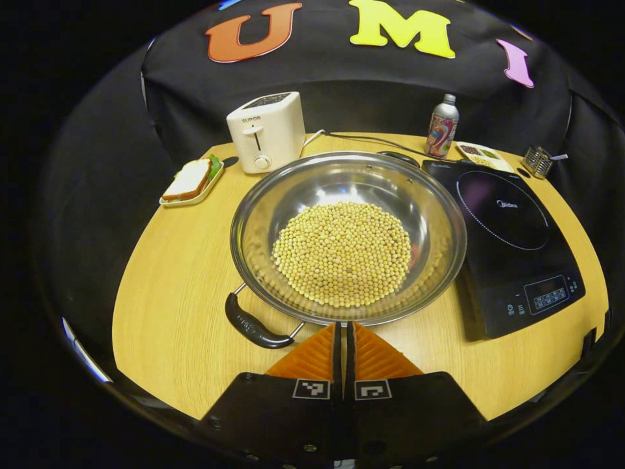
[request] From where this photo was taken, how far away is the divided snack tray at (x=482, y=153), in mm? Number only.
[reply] 376
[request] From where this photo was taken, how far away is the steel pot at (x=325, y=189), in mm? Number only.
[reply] 285
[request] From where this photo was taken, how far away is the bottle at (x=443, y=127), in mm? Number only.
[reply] 325
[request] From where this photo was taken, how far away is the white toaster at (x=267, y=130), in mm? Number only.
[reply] 322
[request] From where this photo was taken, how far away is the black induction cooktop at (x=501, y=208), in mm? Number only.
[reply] 206
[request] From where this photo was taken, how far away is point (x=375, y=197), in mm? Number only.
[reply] 273
